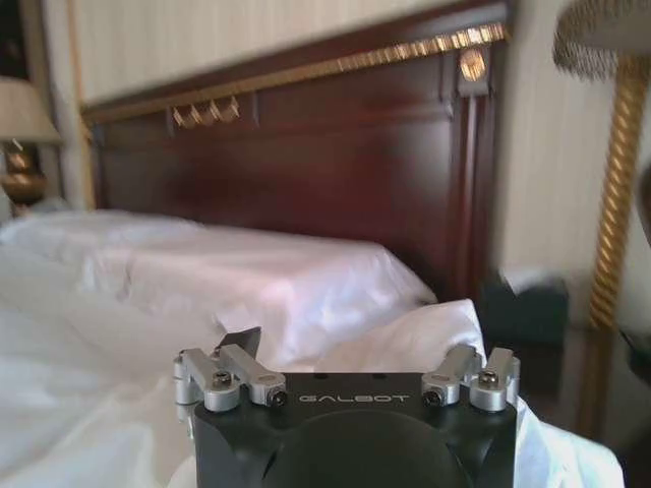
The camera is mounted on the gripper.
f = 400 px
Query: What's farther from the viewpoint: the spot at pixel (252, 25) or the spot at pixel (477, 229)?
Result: The spot at pixel (252, 25).
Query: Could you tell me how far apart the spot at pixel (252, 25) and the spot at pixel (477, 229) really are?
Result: 101.7 centimetres.
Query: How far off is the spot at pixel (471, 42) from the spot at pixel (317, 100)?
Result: 43.1 centimetres.
